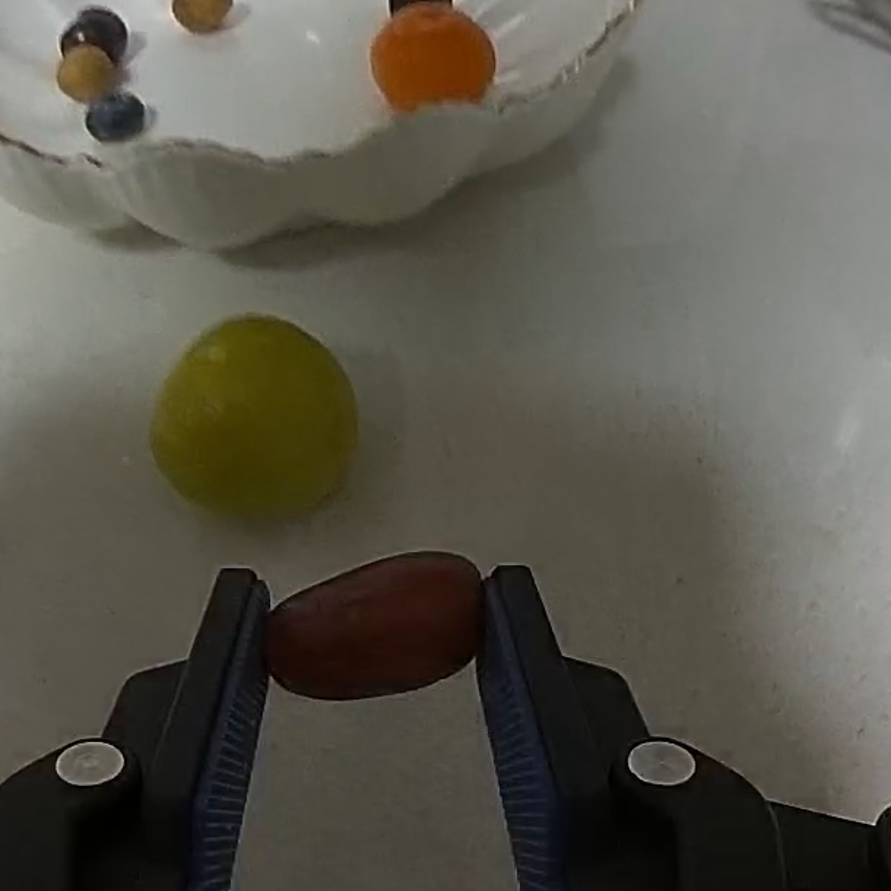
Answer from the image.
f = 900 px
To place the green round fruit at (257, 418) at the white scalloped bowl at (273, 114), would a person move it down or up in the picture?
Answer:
Up.
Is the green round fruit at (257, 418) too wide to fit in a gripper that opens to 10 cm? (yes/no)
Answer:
No.
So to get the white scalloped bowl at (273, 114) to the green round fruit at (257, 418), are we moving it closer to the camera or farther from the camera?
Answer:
Closer.
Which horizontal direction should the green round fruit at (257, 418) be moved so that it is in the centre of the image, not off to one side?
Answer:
Right.
